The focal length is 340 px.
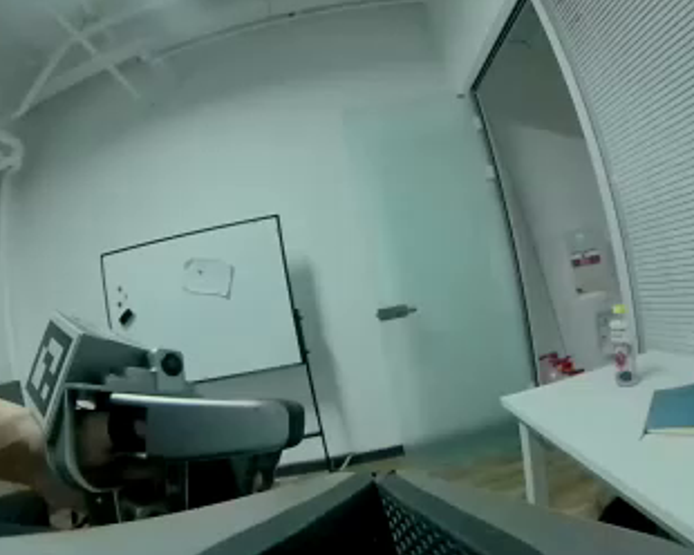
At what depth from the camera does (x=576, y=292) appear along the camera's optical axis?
210.5 cm

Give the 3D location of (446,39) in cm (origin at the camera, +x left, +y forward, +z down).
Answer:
(-68.3, 210.4, -173.1)

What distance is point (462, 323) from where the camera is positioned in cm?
193.6

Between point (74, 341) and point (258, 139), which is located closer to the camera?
point (74, 341)

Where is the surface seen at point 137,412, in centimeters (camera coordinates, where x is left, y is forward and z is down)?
(10.2, 14.5, 6.4)

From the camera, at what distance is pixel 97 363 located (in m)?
0.17

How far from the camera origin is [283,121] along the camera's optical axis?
2.30m

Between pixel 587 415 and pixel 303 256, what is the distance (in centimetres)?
187.0

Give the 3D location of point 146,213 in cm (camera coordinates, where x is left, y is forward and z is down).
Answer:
(145.3, 228.5, -46.8)

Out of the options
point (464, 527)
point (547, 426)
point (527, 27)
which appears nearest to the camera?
point (464, 527)

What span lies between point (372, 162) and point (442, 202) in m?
0.49

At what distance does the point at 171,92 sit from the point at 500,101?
2549mm

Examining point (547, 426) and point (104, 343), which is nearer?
point (104, 343)

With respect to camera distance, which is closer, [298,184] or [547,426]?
[547,426]

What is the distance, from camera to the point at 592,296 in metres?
1.95

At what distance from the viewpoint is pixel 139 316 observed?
6.258 ft

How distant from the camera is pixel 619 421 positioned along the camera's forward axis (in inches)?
21.49

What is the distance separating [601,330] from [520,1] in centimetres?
200.9

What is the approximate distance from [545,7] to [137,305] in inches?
102.48

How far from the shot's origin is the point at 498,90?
7.642 feet

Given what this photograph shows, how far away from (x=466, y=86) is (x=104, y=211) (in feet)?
8.98

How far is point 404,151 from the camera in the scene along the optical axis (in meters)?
2.03

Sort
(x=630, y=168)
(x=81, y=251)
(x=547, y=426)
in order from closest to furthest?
1. (x=547, y=426)
2. (x=630, y=168)
3. (x=81, y=251)
